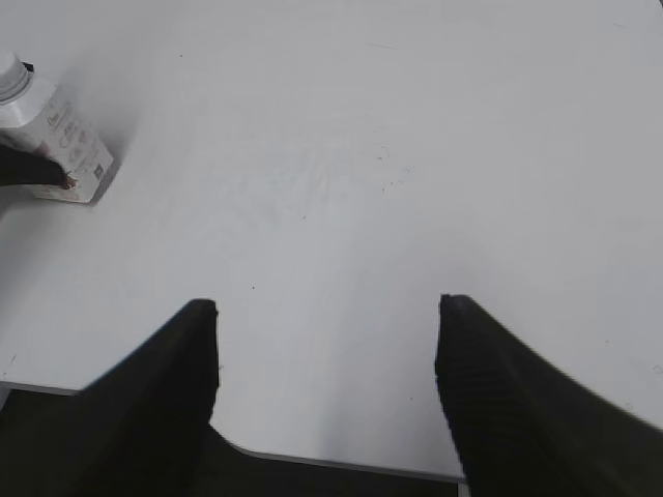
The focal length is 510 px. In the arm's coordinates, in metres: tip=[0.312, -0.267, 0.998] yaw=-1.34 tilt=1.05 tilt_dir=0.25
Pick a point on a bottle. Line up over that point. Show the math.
Bottle: at (63, 145)
Where the gripper would land: (335, 494)
Error right in the image ≈ -0.211 m
Error up in the image ≈ 0.247 m
Image right, in the arm's axes = (cos(yaw), sin(yaw)) = (cos(-1.34), sin(-1.34)) = (0.229, -0.973)
Image up, in the arm's axes = (-sin(yaw), cos(yaw)) = (0.973, 0.229)
Move = error right · image right + error up · image up = -0.211 · (0.229, -0.973) + 0.247 · (0.973, 0.229) = (0.192, 0.262) m
Target = tip + move = (0.312, -0.267) + (0.192, 0.262) = (0.504, -0.005) m
Distance to move = √(0.192² + 0.262²) = 0.325 m
Lined up already (within 0.02 m)? 0.325 ≥ 0.02, so no
